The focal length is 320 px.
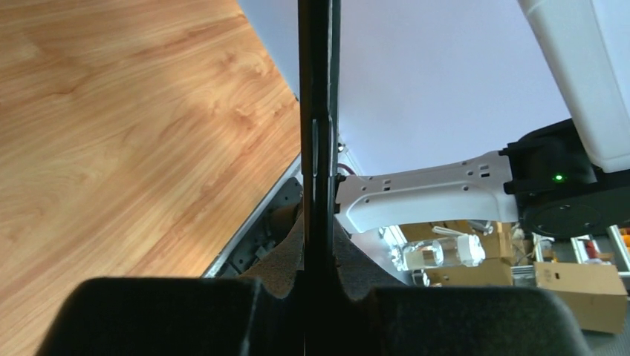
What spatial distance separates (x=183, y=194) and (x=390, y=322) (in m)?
0.415

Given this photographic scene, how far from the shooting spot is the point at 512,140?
1.980 ft

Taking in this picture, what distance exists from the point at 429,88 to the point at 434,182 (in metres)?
0.318

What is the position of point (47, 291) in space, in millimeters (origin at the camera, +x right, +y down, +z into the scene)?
(-243, 98, 281)

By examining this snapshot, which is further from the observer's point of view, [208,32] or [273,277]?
[208,32]

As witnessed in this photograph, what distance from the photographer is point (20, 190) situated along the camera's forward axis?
28.3 cm

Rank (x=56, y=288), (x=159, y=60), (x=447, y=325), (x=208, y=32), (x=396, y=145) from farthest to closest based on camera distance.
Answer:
(x=396, y=145)
(x=208, y=32)
(x=159, y=60)
(x=56, y=288)
(x=447, y=325)

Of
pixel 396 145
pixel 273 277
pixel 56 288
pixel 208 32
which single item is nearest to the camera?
pixel 273 277

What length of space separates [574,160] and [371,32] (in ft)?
1.355

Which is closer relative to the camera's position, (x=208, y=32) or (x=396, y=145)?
(x=208, y=32)

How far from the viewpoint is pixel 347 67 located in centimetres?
63.7

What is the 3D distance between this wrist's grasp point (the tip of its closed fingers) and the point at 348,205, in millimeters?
249

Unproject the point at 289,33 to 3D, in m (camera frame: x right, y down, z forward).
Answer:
(-0.062, -0.290, 0.625)

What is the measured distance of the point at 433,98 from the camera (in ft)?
2.007

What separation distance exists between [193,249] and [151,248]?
0.168 feet

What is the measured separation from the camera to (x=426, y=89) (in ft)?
1.989

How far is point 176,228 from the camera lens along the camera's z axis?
38.9 cm

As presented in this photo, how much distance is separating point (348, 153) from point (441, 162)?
0.208m

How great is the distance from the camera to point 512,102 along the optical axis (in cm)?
56.5

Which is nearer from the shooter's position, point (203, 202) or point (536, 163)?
point (536, 163)

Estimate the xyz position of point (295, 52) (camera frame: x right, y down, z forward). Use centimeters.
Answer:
(-5.1, -25.7, 63.9)

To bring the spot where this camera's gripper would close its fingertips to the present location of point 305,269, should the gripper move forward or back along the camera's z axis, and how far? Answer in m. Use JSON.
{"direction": "back", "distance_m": 0.064}

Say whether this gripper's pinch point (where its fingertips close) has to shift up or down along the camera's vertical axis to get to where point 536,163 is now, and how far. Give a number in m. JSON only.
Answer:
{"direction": "up", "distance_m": 0.034}

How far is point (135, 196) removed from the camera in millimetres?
359

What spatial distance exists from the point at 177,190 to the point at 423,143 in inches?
19.34

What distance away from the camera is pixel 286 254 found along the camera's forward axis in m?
0.095

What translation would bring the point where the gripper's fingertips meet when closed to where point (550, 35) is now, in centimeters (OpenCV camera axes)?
(14.1, -10.6, 4.3)
